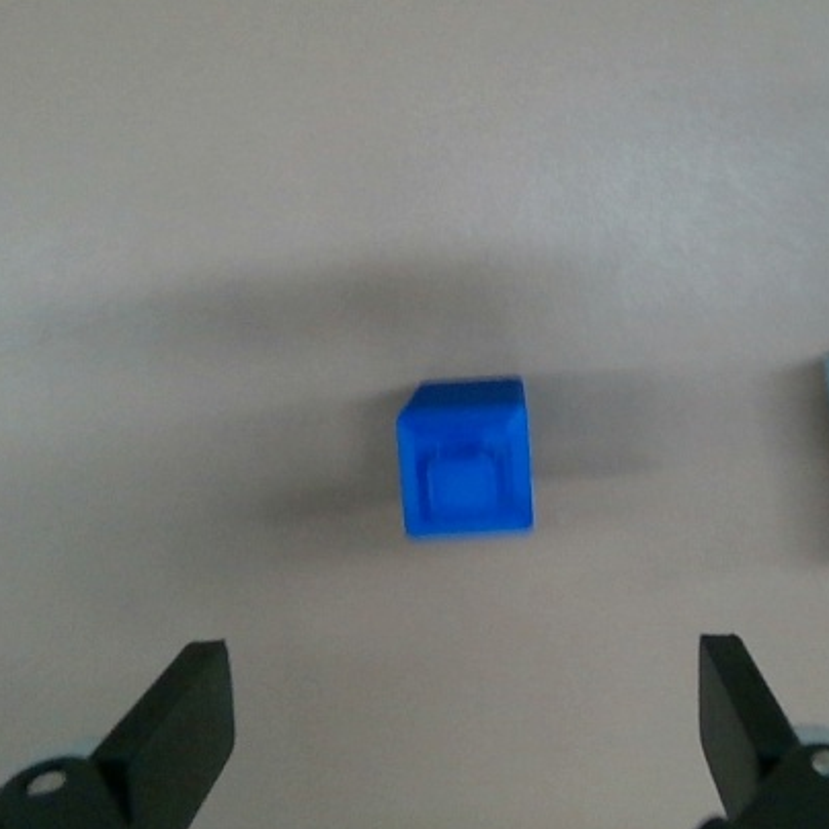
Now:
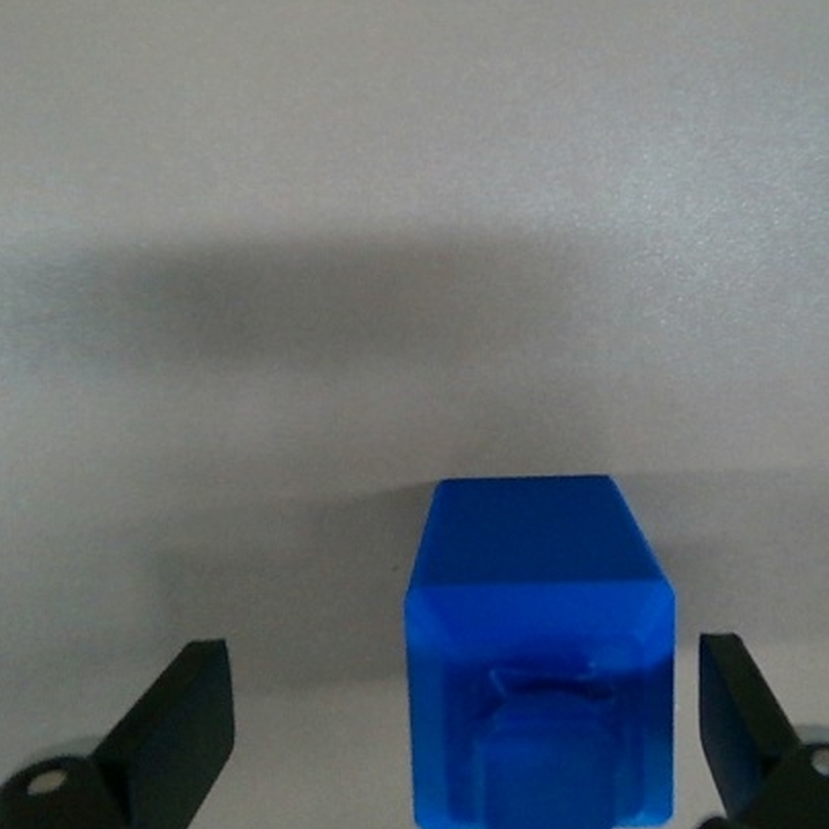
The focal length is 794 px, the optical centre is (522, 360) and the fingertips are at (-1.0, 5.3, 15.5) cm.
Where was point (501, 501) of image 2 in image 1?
[453, 387]
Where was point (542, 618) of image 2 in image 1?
[462, 420]
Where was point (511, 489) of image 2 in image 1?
[461, 383]
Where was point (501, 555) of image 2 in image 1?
[447, 400]
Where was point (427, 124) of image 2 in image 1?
[402, 176]
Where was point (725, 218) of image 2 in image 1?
[578, 224]
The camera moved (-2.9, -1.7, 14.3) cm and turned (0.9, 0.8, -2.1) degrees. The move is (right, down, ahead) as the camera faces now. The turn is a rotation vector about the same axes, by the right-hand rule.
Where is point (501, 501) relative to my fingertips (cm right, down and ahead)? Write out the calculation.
In image 1: (453, 387)
Lens distortion: small
Without the rotation = (453, 387) rotated by (-0.9, -0.8, 2.1) degrees = (441, 397)
Shift in y = 397 - 501 = -104 px
Pixels from centre = 397 - 360 = 37 px
Depth = (focal length × move down - pixels from centre × move ahead) / shift = (794 × (-1.7) - 37 × 14.3) / (-104) = (-1349.8 - 529.1) / (-104) = -1878.9 / (-104) = 18.1 cm
Right of the camera = (x - centre x) × depth / focal length = (501 - 522) × 18.1 / 794 = -0.5 cm
Down from the camera = (y - centre y) × depth / focal length = (501 - 360) × 18.1 / 794 = 3.2 cm
From the fingertips = (right, down, depth) - fingertips = (-0.5, 3.2, 18.1) - (-1.0, 5.3, 15.5) = (0.5, -2.1, 2.6) cm
Would the fingertips close on that exact spot? no
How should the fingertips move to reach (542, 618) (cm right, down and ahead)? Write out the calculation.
In image 1: (462, 420)
Lens distortion: small
Without the rotation = (462, 420) rotated by (-0.9, -0.8, 2.1) degrees = (448, 430)
Shift in y = 430 - 618 = -188 px
Pixels from centre = 430 - 360 = 70 px
Depth = (focal length × move down - pixels from centre × move ahead) / shift = (794 × (-1.7) - 70 × 14.3) / (-188) = (-1349.8 - 1001) / (-188) = -2350.8 / (-188) = 12.5 cm
Right of the camera = (x - centre x) × depth / focal length = (542 - 522) × 12.5 / 794 = 0.3 cm
Down from the camera = (y - centre y) × depth / focal length = (618 - 360) × 12.5 / 794 = 4.1 cm
From the fingertips = (right, down, depth) - fingertips = (0.3, 4.1, 12.5) - (-1.0, 5.3, 15.5) = (1.3, -1.2, -3.0) cm
Would the fingertips close on that exact spot? maybe
